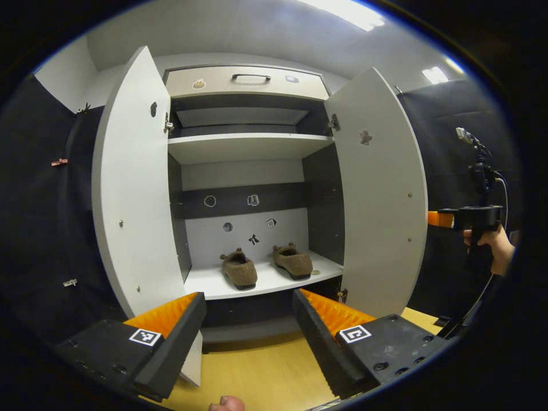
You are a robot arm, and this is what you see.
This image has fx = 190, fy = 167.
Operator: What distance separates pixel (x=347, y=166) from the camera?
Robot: approximately 49.3 cm
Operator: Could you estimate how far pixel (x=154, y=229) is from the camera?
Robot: approximately 26.9 cm
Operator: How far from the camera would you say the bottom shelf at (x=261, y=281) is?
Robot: approximately 48.1 cm
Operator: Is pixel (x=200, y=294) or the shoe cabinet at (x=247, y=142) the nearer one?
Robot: pixel (x=200, y=294)
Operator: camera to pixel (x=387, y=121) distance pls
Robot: approximately 31.2 cm
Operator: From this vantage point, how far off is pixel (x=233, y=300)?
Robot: approximately 63.6 cm
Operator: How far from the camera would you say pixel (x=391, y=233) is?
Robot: approximately 34.6 cm
